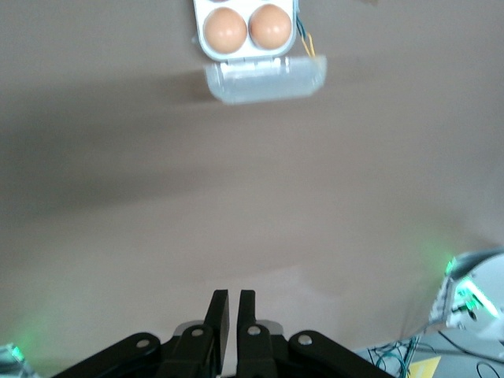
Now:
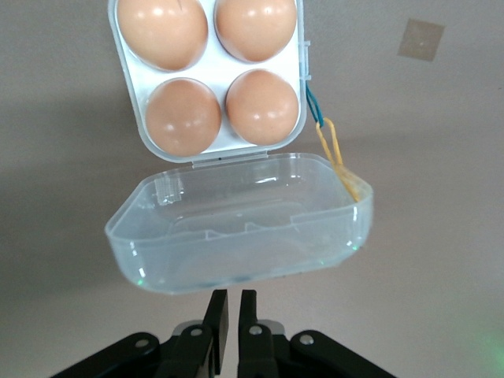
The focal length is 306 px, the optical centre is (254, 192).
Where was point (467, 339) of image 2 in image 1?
[403, 220]
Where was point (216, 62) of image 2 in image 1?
out of view
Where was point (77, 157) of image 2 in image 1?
[149, 60]
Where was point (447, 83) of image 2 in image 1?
[386, 22]
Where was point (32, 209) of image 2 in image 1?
[118, 96]
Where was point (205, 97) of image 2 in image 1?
[238, 18]
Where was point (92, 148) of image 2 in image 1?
[159, 54]
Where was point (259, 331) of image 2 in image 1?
on the gripper
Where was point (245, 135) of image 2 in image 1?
[260, 42]
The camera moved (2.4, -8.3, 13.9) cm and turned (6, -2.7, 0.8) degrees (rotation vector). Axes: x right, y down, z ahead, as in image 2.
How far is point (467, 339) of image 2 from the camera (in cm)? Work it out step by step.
Same point in image 1: (403, 220)
Lens distortion: small
Without the rotation = (403, 220) rotated by (-6, 2.7, -0.8) degrees = (424, 252)
Disparity in y = 252 − 339 = -87 px
Pixels from centre = 252 − 192 = 60 px
Depth = (focal length × move down − pixels from centre × move ahead) / disparity = (306 × (-8.3) − 60 × 13.9) / (-87) = (-2539.8 − 834) / (-87) = -3373.8 / (-87) = 38.8 cm
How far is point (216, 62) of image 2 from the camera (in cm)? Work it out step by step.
Same point in image 1: out of view, so can't triangulate
Depth ≈ 17.2 cm
